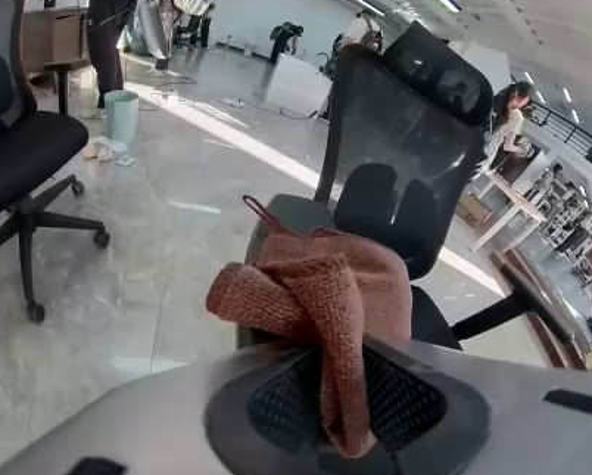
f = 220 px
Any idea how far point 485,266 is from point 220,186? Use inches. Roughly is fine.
103 in
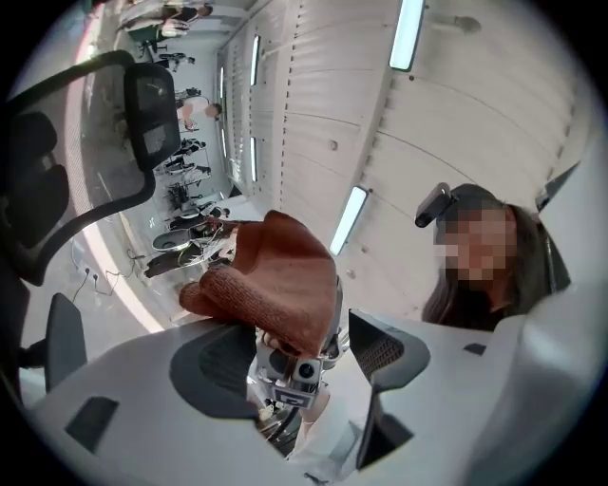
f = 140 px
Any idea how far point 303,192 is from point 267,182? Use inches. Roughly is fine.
67 in
